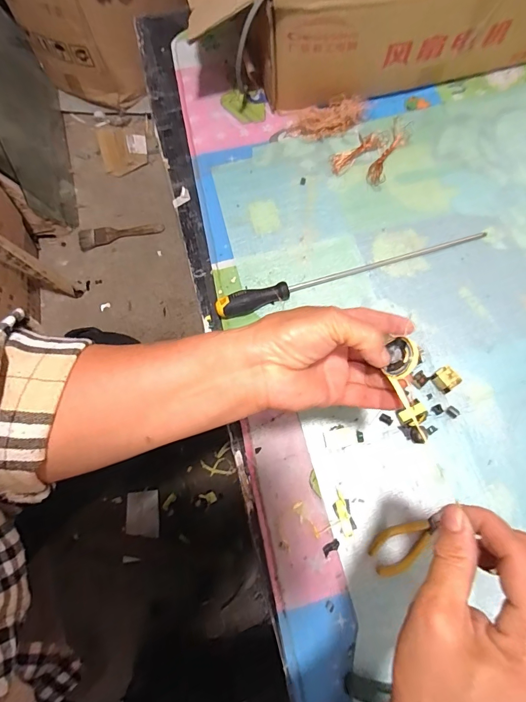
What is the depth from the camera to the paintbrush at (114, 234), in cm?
90.5
